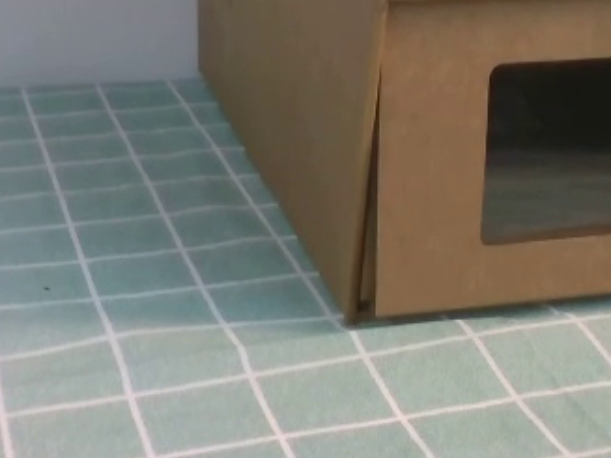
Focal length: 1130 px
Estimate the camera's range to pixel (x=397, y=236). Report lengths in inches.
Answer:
17.7
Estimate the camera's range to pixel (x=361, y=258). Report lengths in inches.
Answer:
18.0
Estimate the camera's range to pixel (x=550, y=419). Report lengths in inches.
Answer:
16.3
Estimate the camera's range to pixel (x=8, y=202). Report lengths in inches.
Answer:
21.9
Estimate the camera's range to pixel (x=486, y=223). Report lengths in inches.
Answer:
18.1
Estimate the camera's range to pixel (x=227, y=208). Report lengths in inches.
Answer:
22.2
